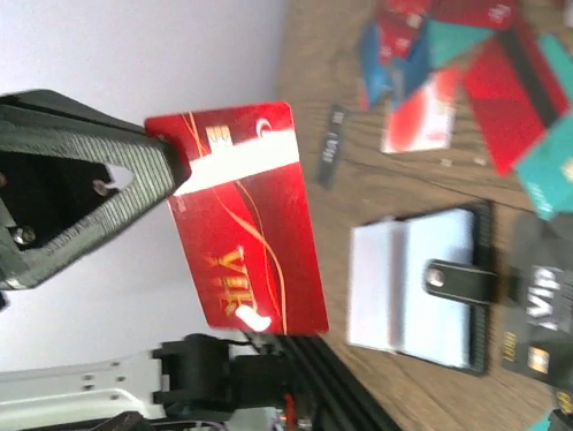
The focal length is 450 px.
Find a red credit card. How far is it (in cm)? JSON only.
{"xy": [242, 212], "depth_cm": 15.2}
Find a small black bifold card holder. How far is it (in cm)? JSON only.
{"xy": [468, 285], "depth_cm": 25.3}
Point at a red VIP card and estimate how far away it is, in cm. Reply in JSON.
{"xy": [518, 98], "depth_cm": 25.1}
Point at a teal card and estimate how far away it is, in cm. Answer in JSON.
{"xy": [451, 39], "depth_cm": 30.5}
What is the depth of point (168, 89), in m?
0.670
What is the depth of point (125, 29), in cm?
62.4
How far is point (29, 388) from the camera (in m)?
0.426
